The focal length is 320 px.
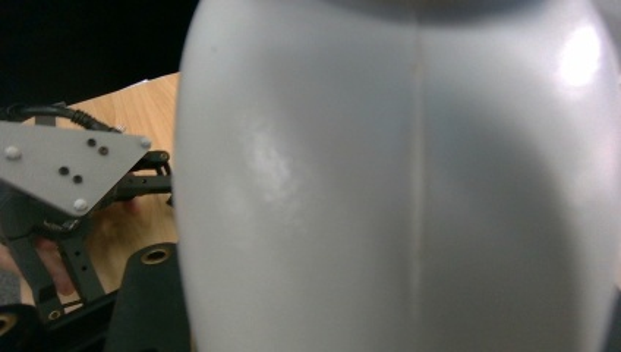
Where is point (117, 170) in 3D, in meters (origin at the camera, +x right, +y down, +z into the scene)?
(-0.110, -0.003, 0.181)

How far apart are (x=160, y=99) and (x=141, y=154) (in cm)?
23.3

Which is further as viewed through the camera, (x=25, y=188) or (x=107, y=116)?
(x=107, y=116)

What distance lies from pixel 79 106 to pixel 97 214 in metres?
0.170

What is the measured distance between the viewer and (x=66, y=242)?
197 mm

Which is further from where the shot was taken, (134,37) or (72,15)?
(134,37)

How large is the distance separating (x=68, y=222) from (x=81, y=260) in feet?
0.087

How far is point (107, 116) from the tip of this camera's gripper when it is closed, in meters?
0.365

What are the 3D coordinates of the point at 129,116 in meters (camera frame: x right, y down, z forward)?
(-0.212, -0.069, 0.373)

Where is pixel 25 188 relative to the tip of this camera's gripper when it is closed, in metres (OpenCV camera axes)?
(-0.148, 0.000, 0.042)

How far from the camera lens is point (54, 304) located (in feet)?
0.594

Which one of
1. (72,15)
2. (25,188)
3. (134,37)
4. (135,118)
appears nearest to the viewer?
(25,188)

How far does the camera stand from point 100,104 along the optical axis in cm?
38.3

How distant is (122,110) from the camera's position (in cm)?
37.8

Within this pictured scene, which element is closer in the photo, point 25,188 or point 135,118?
point 25,188

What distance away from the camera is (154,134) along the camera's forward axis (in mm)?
357

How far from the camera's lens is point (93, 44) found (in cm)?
98.9

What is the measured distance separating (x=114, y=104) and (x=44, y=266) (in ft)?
0.833

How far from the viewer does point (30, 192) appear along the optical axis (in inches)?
6.13

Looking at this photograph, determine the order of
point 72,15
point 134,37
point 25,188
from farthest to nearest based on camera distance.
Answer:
point 134,37, point 72,15, point 25,188

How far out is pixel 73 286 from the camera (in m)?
0.198

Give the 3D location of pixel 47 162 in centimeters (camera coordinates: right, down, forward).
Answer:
(-13.4, -0.7, 16.2)

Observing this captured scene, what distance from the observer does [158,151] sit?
10.22 inches

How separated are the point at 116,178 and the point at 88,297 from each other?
8.0 cm
